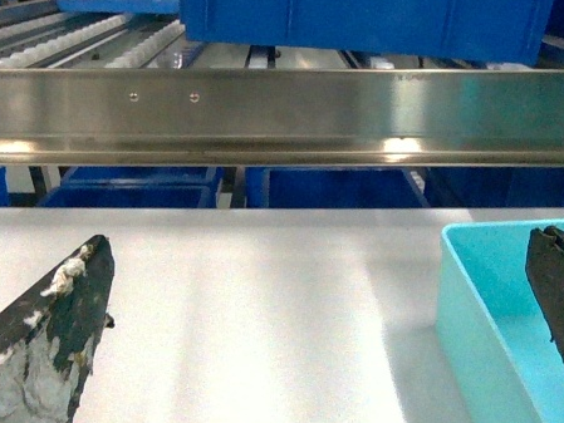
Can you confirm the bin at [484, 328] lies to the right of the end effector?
Yes

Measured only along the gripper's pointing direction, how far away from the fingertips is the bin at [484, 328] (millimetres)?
134 millimetres

